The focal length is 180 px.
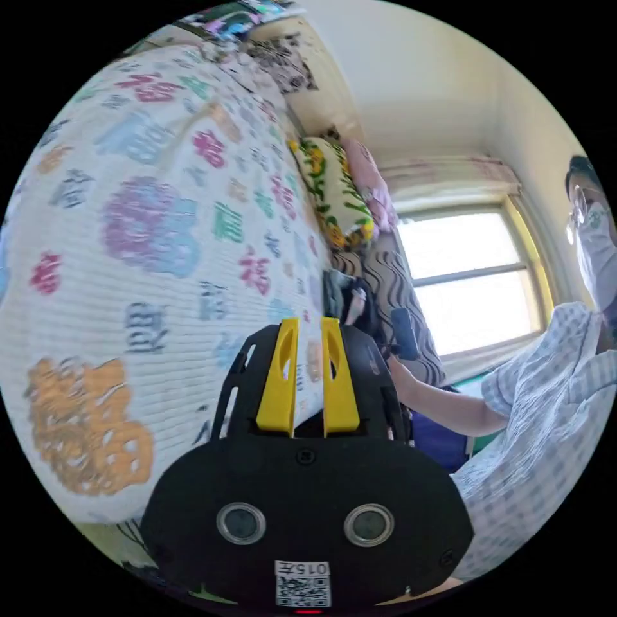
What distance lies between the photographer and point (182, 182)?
213 mm

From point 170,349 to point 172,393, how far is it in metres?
0.058

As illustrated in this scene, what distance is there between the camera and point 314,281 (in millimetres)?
746

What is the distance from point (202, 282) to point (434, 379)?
1.140m

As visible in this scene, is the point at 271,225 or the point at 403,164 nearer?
the point at 271,225

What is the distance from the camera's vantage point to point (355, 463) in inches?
1.70

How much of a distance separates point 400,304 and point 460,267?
0.890 metres

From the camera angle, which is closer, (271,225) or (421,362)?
(271,225)

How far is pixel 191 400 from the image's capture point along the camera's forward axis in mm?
200

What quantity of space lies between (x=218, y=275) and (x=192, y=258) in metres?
0.056

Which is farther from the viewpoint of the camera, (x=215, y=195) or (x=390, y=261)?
(x=390, y=261)

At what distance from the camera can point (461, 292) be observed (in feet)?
4.021

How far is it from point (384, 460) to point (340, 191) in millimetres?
1158

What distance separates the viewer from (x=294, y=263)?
1.920 feet

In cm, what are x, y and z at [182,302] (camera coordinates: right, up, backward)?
(-18.5, 1.6, -21.8)

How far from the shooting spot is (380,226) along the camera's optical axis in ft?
3.479

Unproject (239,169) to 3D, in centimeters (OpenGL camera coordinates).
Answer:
(-19.4, 37.9, -36.1)

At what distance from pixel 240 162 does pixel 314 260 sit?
0.512 m

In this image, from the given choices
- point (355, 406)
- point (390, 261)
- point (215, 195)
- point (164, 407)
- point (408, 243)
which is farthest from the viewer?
point (408, 243)

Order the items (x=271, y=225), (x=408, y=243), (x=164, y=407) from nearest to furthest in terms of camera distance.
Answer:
(x=164, y=407) < (x=271, y=225) < (x=408, y=243)

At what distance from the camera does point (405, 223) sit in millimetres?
1295

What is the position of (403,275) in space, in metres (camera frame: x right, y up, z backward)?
(0.591, 0.249, -1.075)

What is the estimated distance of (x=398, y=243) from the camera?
4.459ft
